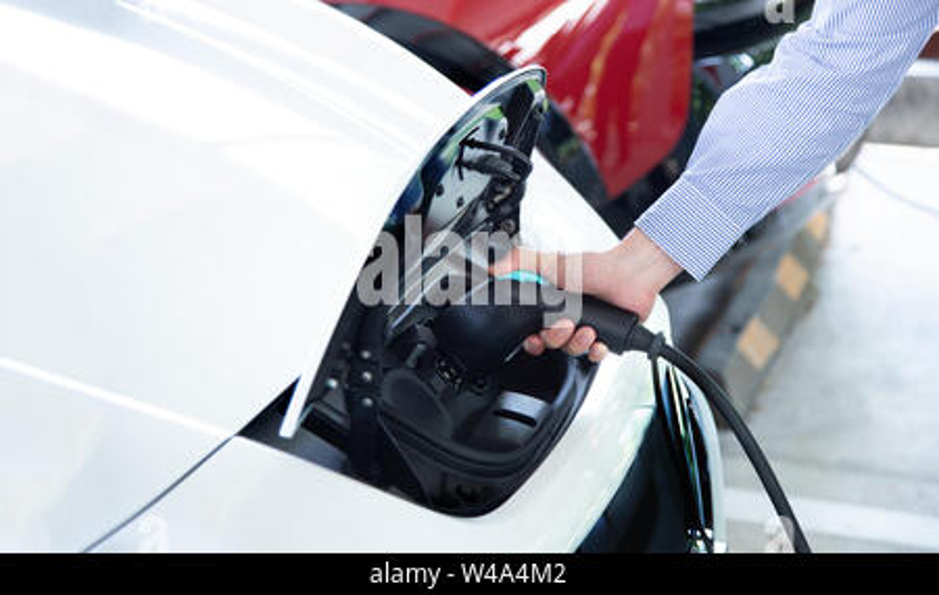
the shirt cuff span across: 8 cm
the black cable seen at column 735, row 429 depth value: 196 cm
